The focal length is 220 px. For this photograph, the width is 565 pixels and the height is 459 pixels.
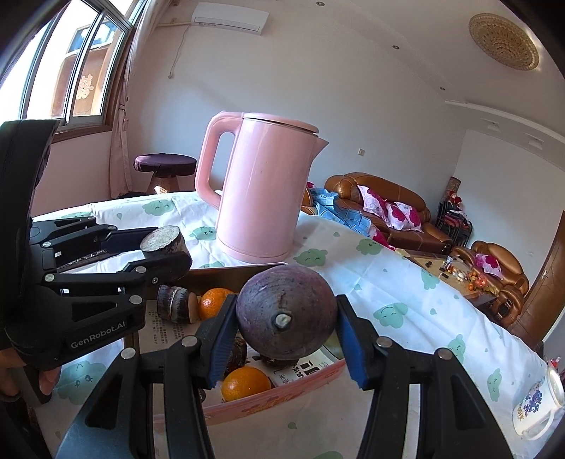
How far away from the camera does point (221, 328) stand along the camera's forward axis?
84 mm

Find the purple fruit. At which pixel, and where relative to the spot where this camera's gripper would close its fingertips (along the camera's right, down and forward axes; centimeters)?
(286, 320), offset (-0.1, -0.5, -4.4)

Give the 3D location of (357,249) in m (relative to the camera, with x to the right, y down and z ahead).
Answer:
(0.135, 0.011, 0.387)

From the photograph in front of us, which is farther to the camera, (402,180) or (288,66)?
(402,180)

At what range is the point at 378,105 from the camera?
2325mm

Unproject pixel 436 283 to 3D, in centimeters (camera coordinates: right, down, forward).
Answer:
(27.2, 7.2, 31.6)

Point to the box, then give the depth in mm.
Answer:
[275, 397], 135 mm

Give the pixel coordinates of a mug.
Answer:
[537,406]

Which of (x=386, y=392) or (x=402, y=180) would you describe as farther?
(x=402, y=180)

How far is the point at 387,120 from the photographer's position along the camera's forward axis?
8.095 feet

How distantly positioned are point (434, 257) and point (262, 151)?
78.24 inches

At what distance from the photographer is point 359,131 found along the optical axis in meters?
2.46

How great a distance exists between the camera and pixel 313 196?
4.730 ft

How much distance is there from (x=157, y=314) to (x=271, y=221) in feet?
0.67

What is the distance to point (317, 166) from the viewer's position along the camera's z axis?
8.379 ft

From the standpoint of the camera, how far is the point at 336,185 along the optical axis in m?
2.45

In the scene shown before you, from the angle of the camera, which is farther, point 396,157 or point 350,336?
point 396,157

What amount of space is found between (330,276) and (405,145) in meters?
3.35

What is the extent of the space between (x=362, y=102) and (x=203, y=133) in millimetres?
2005

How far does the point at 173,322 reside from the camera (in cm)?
19.0
